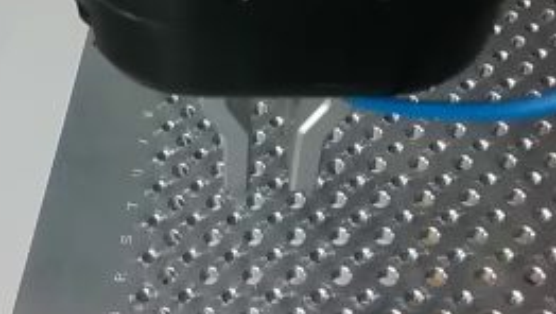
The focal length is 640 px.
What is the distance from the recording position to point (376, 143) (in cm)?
33.5

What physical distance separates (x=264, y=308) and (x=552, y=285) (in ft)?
0.401

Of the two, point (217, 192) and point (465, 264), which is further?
point (217, 192)

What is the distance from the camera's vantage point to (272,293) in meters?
0.292

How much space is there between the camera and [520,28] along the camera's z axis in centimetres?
37.4

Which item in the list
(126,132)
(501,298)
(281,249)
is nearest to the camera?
(501,298)

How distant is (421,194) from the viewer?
1.040 feet

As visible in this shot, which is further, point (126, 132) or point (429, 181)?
point (126, 132)

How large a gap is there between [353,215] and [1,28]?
4.285 ft

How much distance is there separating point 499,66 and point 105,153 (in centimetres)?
21.8

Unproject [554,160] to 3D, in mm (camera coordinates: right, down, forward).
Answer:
(132, 1, 324)

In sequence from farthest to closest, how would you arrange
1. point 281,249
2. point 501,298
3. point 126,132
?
1. point 126,132
2. point 281,249
3. point 501,298

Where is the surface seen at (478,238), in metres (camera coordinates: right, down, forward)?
(0.090, 0.037, 0.301)

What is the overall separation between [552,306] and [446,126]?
0.101m

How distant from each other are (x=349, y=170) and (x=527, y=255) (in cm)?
8.8

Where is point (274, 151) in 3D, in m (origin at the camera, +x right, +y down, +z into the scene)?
(-0.002, -0.003, 0.338)

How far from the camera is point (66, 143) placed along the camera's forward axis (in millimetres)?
350

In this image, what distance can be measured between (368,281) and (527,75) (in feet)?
0.486

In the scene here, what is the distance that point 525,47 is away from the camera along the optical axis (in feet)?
1.200

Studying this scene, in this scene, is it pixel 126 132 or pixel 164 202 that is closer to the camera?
pixel 164 202

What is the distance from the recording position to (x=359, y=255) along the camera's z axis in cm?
30.1

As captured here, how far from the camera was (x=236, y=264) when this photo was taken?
0.300 meters

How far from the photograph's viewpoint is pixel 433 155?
32.8cm
